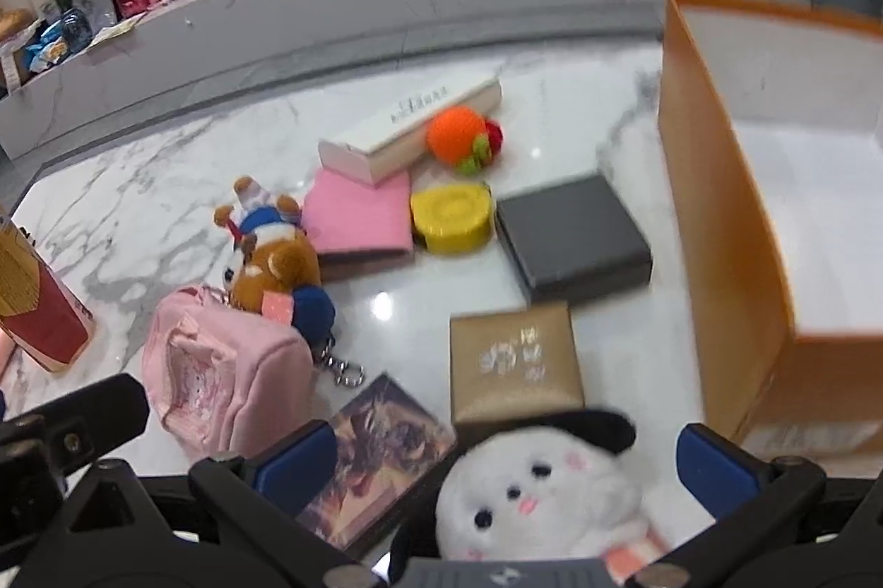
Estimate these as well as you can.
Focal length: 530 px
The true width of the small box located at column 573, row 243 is 0.07 m.
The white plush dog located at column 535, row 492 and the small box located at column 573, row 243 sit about 0.15 m from each other.
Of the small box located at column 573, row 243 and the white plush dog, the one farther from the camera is the small box.
